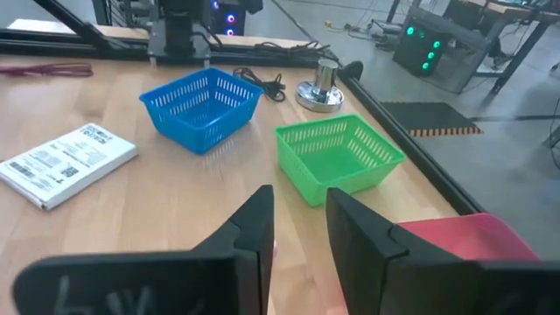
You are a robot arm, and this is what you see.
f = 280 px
- So in this shot, is the pink bin at 475,236 right or left of the blue basket at 201,106?
= right
- Would carrying the pink bin at 475,236 to the blue basket at 201,106 move it farther from the camera or closer to the camera?
= farther
- For the gripper to reach the pink bin at 475,236, is the correct image-space direction down or up?
= down
